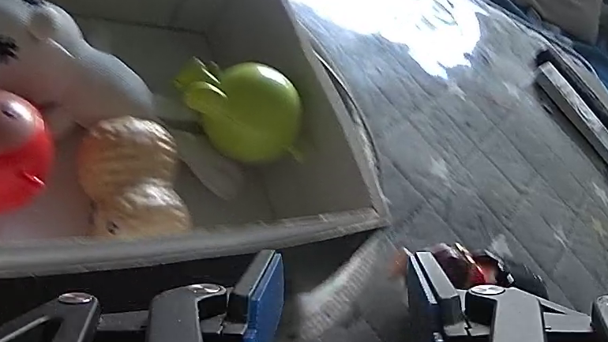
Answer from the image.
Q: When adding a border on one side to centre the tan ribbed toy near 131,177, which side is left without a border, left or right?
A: right
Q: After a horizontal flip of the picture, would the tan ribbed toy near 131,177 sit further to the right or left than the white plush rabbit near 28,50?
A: left
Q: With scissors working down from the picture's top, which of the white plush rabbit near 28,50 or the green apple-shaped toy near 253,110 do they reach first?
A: the white plush rabbit
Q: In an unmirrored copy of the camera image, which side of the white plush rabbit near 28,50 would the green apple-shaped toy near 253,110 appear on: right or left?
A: right
